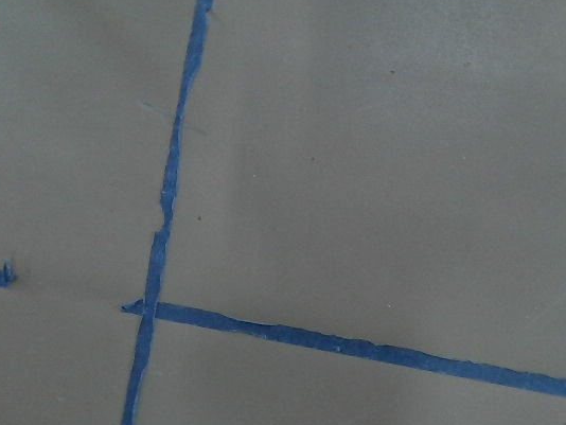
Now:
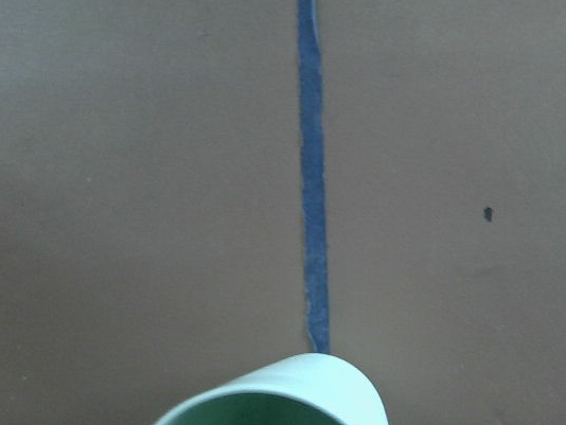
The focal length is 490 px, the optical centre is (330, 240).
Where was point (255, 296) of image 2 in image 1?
out of view
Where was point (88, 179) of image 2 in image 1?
out of view
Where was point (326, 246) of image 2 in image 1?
out of view
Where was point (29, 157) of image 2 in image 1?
out of view
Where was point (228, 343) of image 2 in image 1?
out of view
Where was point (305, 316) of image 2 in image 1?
out of view
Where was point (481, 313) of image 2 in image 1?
out of view
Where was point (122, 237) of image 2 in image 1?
out of view
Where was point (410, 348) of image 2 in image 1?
out of view
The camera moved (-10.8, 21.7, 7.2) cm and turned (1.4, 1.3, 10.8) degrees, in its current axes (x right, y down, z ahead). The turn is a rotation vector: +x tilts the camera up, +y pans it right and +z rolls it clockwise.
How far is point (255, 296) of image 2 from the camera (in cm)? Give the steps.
In image 1: out of view, so can't triangulate
Depth by eye ≈ 21.6 cm
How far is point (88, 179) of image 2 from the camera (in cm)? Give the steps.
In image 1: out of view, so can't triangulate
Depth by eye ≈ 22.4 cm
